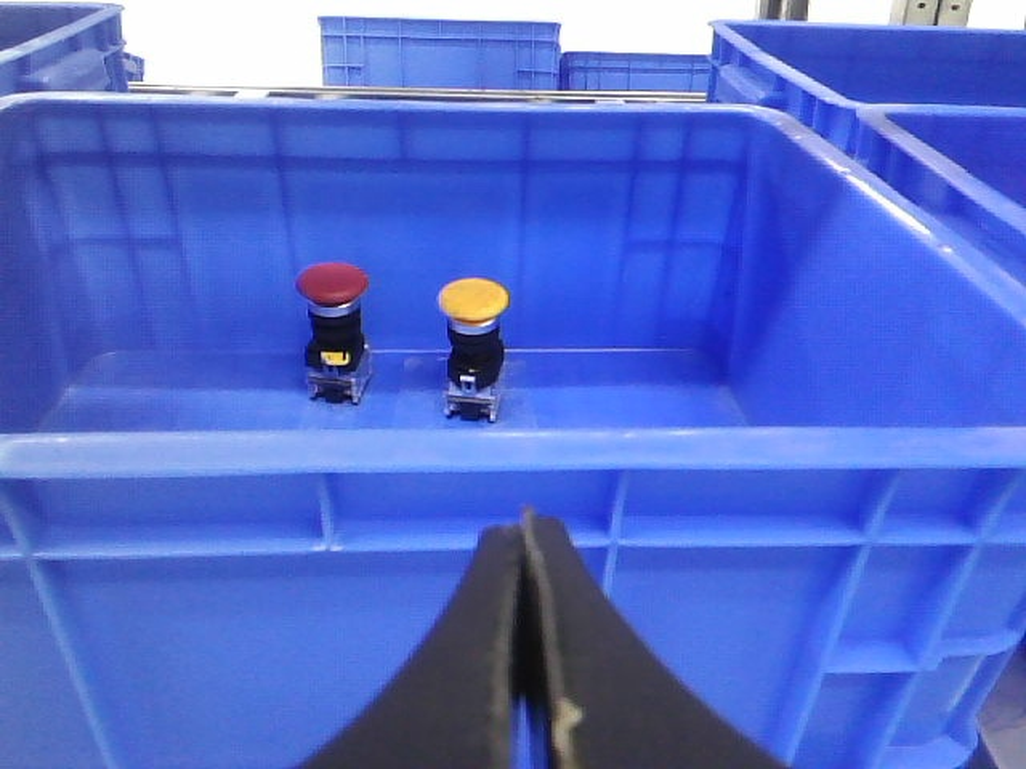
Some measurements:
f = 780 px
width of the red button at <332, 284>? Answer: 3.8 centimetres.
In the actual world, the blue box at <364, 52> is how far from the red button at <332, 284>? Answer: 80.8 centimetres.
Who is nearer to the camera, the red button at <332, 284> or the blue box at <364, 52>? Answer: The red button.
